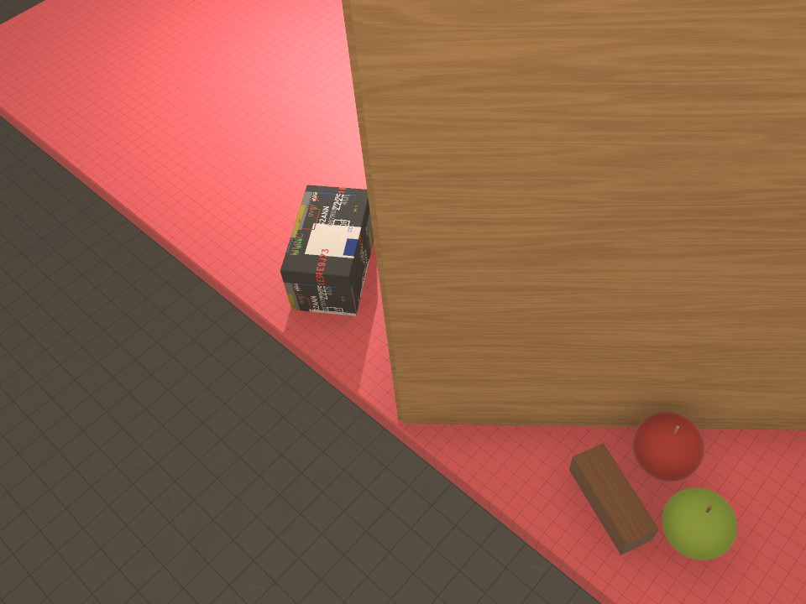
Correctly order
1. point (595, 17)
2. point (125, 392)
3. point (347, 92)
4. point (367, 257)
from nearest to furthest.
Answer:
point (595, 17) → point (367, 257) → point (347, 92) → point (125, 392)

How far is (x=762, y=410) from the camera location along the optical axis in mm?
723

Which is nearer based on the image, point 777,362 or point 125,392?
point 777,362

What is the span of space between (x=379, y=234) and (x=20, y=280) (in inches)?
62.53

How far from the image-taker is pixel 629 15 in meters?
0.398

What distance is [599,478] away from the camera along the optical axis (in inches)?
27.67

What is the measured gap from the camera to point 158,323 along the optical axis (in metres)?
1.763

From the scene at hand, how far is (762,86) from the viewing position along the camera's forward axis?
0.430 meters

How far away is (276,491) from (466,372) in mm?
923

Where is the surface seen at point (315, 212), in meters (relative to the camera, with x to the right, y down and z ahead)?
(-0.096, -0.098, 0.855)

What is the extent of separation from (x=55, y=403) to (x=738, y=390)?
4.645 ft

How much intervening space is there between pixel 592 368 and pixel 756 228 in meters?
0.202

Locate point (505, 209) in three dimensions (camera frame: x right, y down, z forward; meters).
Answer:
(0.068, -0.062, 0.519)

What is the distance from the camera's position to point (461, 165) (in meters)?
0.489

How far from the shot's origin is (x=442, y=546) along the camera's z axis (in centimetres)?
143.1

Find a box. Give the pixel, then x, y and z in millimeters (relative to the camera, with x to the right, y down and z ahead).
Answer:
(328, 251), at (-78, -53, 822)

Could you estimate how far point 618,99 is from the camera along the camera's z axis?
441mm

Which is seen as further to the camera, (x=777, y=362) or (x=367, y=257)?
(x=367, y=257)
